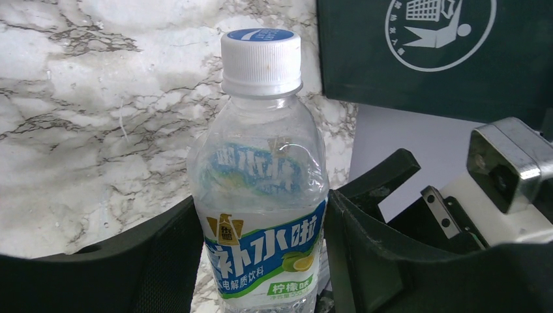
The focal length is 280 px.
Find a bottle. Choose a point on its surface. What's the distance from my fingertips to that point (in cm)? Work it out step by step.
Where the fingertips would meet: pixel (265, 195), depth ≈ 14.9 cm
Bottle: pixel (258, 176), depth ≈ 11.2 cm
Ahead = object depth - fingertip depth = 11.2 - 14.9 = -3.7 cm
Right of the fingertips ≈ -0.1 cm
Down from the fingertips ≈ -1.2 cm
Total distance = √(ahead² + right² + down²) = √((-3.7)² + (-0.1)² + (-1.2)²) = 3.9 cm
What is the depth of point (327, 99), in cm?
57.8
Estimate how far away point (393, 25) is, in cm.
40.8
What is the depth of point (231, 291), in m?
0.14
